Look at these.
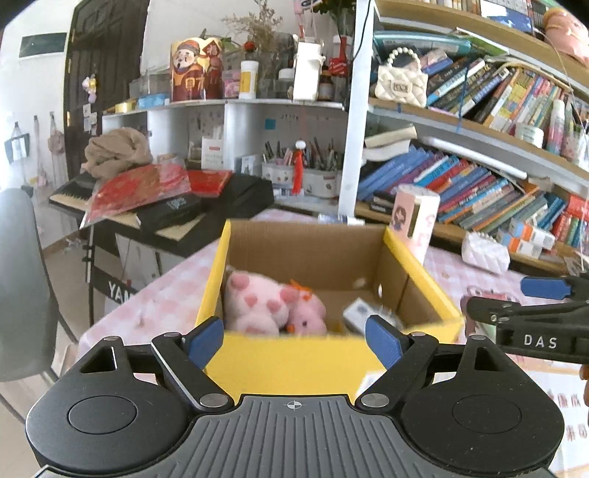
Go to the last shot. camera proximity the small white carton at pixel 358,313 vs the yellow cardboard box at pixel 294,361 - the yellow cardboard box
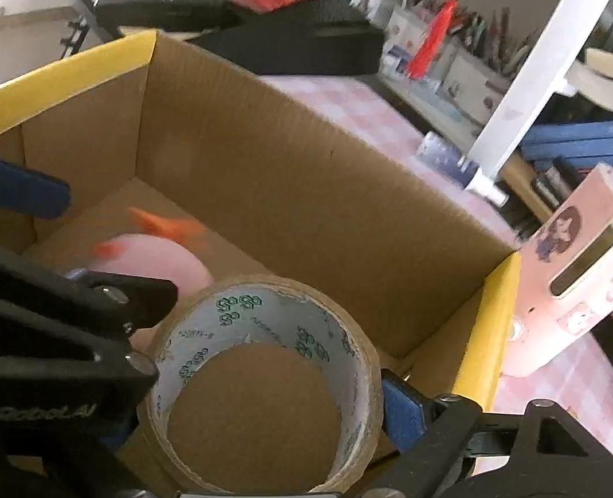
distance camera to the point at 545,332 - 0.270 m
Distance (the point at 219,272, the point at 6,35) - 2.363 m
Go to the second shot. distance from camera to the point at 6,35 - 1.659 m
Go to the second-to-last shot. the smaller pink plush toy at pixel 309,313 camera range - 0.328 m
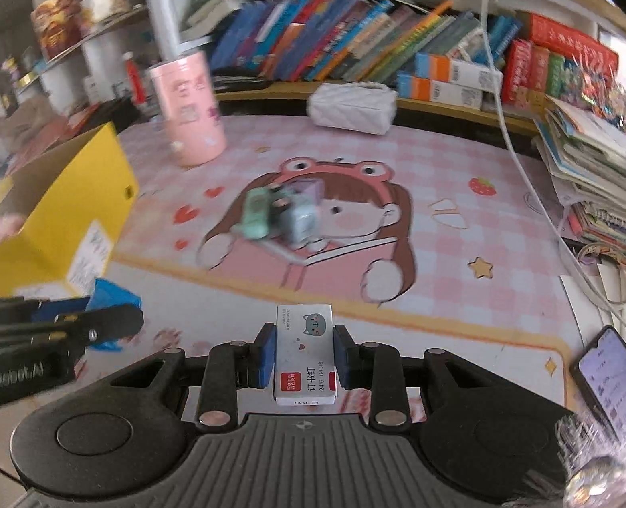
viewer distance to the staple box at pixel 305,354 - 0.124 m
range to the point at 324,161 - 0.382 m
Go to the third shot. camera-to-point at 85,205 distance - 0.250 m
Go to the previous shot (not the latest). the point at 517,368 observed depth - 0.301 m
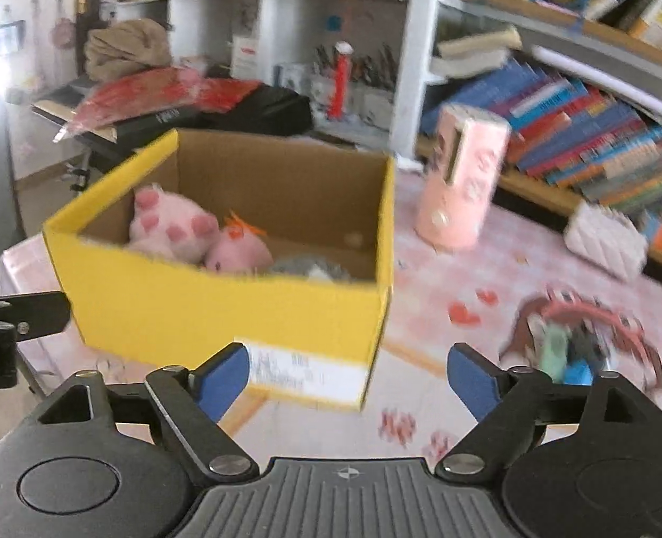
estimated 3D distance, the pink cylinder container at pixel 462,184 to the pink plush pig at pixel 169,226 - 0.307 m
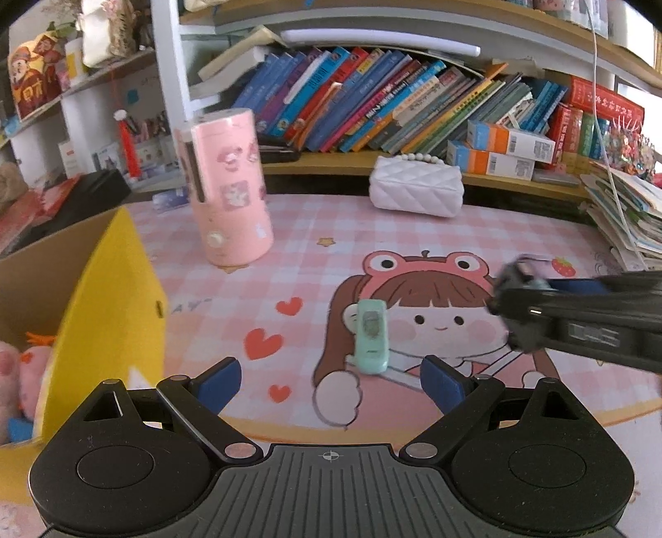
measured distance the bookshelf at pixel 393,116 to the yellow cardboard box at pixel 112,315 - 0.487 m
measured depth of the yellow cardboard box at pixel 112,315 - 0.167 m
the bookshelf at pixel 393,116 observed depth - 0.456 m
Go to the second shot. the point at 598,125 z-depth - 0.423 m
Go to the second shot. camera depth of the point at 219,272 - 0.274 m
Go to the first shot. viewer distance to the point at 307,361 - 0.215 m
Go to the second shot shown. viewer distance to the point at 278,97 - 0.217 m
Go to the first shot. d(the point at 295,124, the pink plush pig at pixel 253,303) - 0.835 m
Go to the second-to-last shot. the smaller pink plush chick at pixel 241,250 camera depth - 0.352 m
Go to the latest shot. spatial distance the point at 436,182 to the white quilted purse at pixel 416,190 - 0.029 m
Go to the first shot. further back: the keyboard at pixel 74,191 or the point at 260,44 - the keyboard at pixel 74,191
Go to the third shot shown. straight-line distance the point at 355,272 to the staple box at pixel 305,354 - 0.140 m
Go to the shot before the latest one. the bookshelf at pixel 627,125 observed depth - 0.476 m
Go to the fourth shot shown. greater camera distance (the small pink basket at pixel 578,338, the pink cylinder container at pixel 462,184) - the pink cylinder container
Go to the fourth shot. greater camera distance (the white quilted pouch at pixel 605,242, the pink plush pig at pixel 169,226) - the white quilted pouch
